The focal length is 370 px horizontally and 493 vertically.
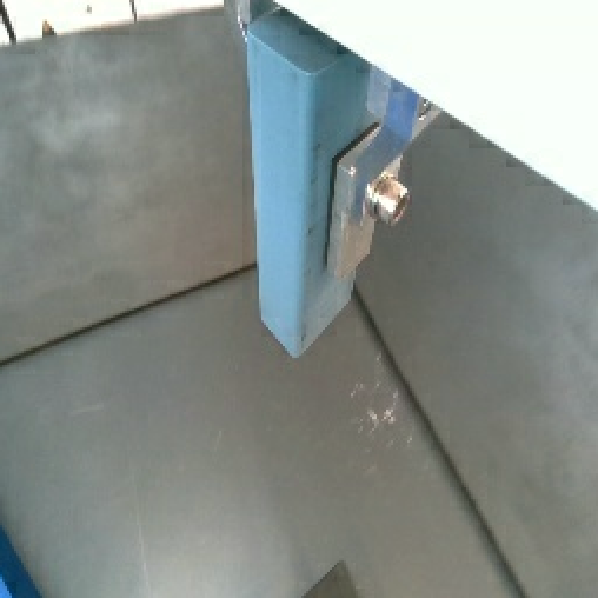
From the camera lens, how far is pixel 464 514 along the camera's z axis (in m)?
0.299

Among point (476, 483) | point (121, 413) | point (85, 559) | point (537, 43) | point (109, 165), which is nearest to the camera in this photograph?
point (537, 43)

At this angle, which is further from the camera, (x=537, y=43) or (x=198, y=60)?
(x=198, y=60)

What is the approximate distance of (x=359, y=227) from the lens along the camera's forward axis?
0.134m

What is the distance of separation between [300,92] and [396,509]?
273 mm

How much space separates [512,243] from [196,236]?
300 mm

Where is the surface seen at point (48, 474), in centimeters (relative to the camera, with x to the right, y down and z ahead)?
(-20.8, 10.9, 29.8)

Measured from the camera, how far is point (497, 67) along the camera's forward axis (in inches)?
2.60

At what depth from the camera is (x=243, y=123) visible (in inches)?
15.73

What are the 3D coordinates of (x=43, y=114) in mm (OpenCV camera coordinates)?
(-239, -130, 337)

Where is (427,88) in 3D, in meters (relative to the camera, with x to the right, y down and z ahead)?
(0.025, -0.031, 0.072)

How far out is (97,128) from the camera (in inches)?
13.90

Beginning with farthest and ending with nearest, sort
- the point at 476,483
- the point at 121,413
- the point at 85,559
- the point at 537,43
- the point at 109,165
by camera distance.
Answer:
the point at 109,165 > the point at 121,413 > the point at 476,483 > the point at 85,559 > the point at 537,43

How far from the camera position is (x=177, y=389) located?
0.343 meters

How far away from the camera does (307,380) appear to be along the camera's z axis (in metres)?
0.354

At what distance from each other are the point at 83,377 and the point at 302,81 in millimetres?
335

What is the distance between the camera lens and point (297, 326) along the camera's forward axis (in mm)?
159

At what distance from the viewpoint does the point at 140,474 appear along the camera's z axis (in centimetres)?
30.3

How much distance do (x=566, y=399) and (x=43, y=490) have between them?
408 millimetres

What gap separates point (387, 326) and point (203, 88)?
265 millimetres

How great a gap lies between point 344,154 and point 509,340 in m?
0.245

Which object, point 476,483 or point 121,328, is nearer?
point 476,483

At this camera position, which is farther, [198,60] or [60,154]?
[198,60]
